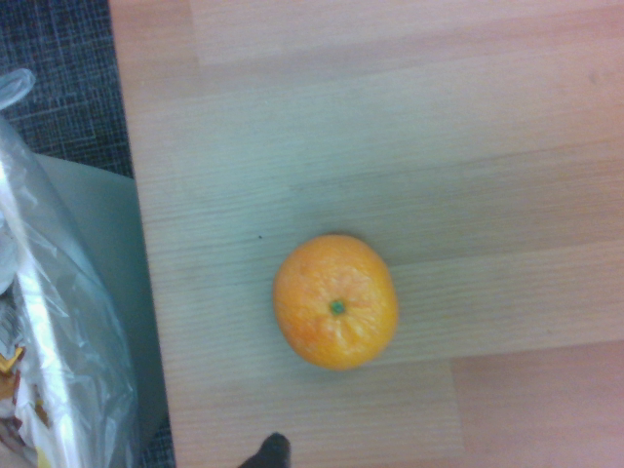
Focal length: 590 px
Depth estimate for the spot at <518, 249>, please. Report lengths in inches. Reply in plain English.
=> Close to 9.9 inches.
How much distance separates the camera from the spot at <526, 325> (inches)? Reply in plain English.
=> 9.9 inches or so.
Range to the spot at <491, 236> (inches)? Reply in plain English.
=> Maybe 9.9 inches.
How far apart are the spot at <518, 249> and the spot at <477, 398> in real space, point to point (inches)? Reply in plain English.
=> Somewhere around 2.6 inches.
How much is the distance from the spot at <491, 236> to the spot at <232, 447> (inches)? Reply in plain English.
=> Close to 5.6 inches.
